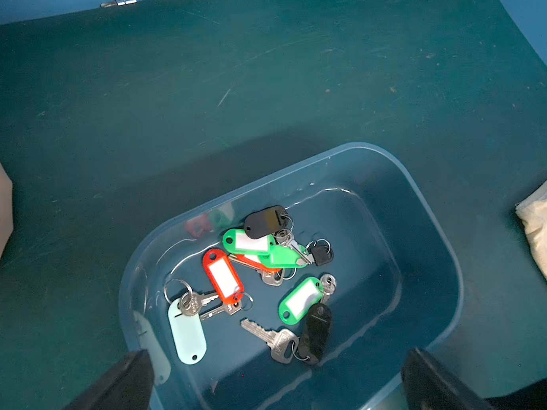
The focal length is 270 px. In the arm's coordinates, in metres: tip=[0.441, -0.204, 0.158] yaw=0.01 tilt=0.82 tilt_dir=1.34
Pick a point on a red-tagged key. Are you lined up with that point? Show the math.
Red-tagged key: at (225, 280)
Spot straight below the gripper: (237, 314)
Gap right in the picture ≈ -0.013 m
Gap up in the picture ≈ 0.025 m
Picture right, in the arm's axes = (cos(yaw), sin(yaw)) = (cos(0.01), sin(0.01)) = (1.000, 0.010)
Picture up, in the arm's axes = (-sin(yaw), cos(yaw)) = (-0.010, 1.000)
Move = gap right * picture right + gap up * picture up = -0.013 * (1.000, 0.010) + 0.025 * (-0.010, 1.000) = (-0.013, 0.025) m
New position = tip + move = (0.441, -0.204) + (-0.013, 0.025) = (0.428, -0.179) m
Length of the move = sqrt((-0.013)^2 + 0.025^2) = 0.028 m
Lined up (within 0.02 m)? 0.028 >= 0.02, so no
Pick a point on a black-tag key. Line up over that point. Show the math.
Black-tag key: at (312, 343)
Spot straight below the gripper: (237, 314)
Gap right in the picture ≈ 0.063 m
Gap up in the picture ≈ -0.023 m
Picture right, in the arm's axes = (cos(yaw), sin(yaw)) = (cos(0.01), sin(0.01)) = (1.000, 0.010)
Picture up, in the arm's axes = (-sin(yaw), cos(yaw)) = (-0.010, 1.000)
Move = gap right * picture right + gap up * picture up = 0.063 * (1.000, 0.010) + (-0.023) * (-0.010, 1.000) = (0.063, -0.022) m
New position = tip + move = (0.441, -0.204) + (0.063, -0.022) = (0.504, -0.226) m
Length of the move = sqrt(0.063^2 + (-0.022)^2) = 0.067 m
Lined up already (within 0.02 m)? 0.067 >= 0.02, so no
